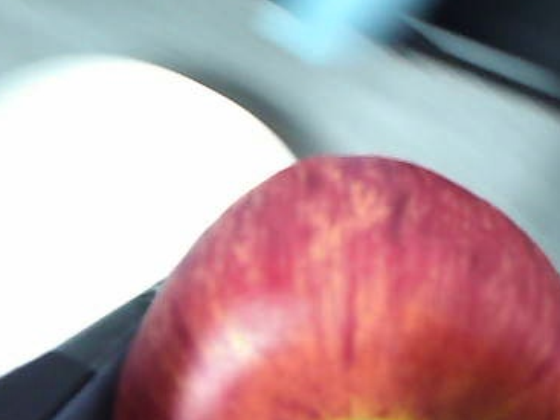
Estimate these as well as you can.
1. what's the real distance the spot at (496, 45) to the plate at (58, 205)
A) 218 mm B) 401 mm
A
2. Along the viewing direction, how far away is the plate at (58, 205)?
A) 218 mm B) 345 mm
B
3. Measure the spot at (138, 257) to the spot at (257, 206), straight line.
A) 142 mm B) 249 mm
B
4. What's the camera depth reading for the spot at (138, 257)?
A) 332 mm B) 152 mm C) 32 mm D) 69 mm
A
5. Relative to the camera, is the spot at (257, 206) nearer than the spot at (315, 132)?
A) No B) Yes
B
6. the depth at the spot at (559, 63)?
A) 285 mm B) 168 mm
A
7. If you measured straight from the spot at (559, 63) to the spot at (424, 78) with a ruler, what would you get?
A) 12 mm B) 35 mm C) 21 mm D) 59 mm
D
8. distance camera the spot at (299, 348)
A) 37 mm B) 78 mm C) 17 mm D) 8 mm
B
